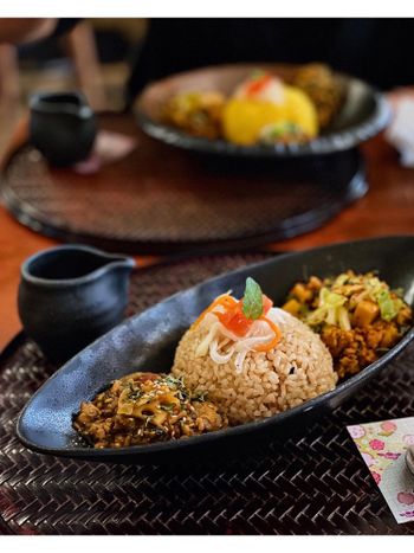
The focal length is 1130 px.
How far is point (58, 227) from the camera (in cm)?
98.2
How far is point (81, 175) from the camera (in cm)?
109.4
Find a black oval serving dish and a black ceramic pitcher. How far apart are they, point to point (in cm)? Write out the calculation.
Black oval serving dish: at (227, 77), depth ≈ 123.9 cm
Black ceramic pitcher: at (72, 297), depth ≈ 76.1 cm
Gap in the image plane ≈ 25.9 cm
Depth gap = 123.9 − 76.1 = 47.8 cm
Straight-line distance = √(gap in the image plane² + depth gap²) = √(25.9² + 47.8²) = 54.4 cm
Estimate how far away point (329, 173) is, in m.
1.09
